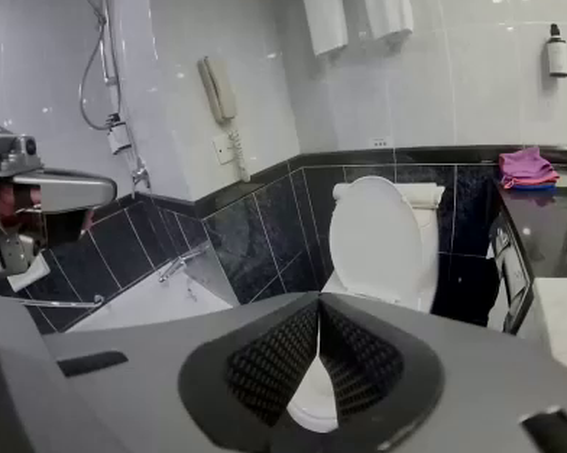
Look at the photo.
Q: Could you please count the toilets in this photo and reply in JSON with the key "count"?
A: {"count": 1}
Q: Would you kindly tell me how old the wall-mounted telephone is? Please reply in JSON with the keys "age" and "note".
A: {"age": null, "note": "The photo can't show how old the telephone is."}
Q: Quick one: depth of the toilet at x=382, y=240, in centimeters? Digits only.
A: 71.8
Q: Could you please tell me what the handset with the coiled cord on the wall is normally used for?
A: Making and receiving calls
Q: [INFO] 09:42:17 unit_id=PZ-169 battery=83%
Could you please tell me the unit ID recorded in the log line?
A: PZ-169
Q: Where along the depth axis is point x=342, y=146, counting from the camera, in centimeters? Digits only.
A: 86.6
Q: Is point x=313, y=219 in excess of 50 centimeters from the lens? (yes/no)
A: Yes.
